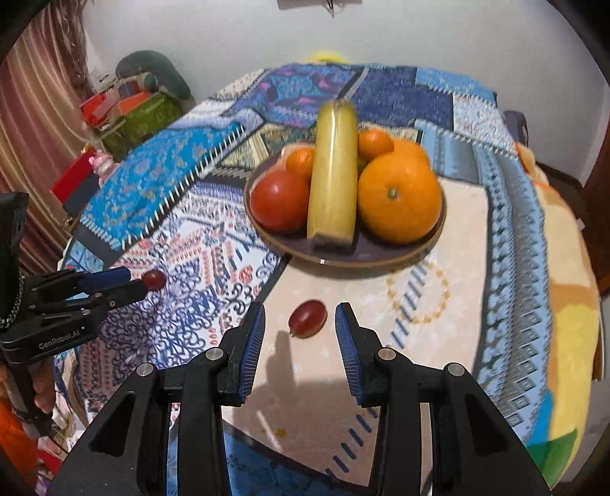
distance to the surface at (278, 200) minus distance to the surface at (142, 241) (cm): -5.7
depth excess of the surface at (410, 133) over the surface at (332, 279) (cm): 11.0
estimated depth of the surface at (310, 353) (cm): 14.4
